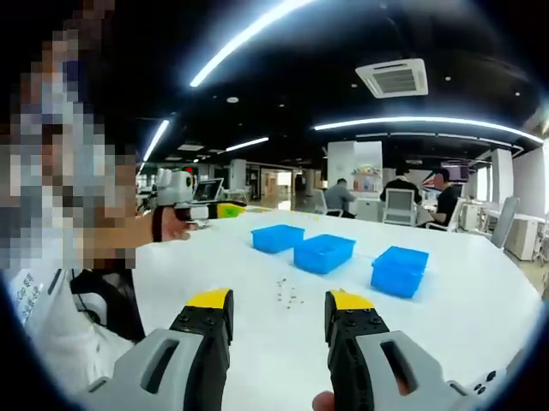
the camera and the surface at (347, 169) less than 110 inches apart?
No.
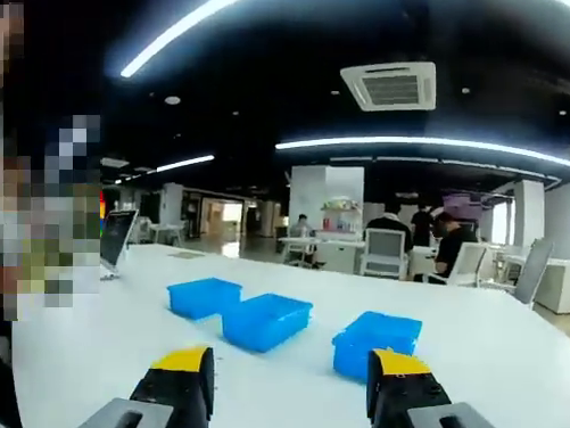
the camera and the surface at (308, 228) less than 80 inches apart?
No.
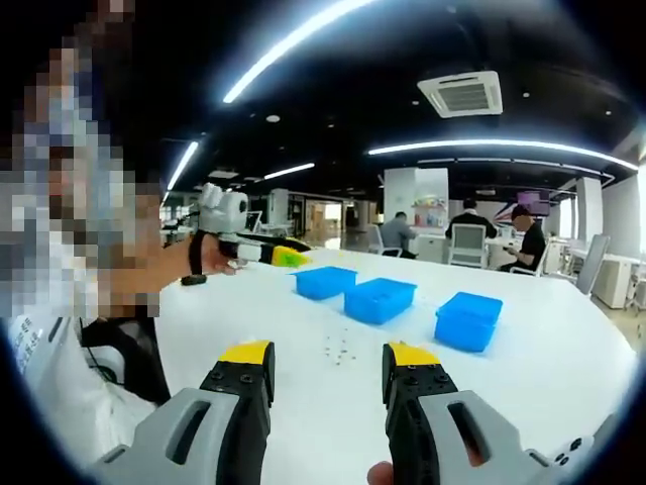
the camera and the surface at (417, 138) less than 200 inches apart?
Yes.
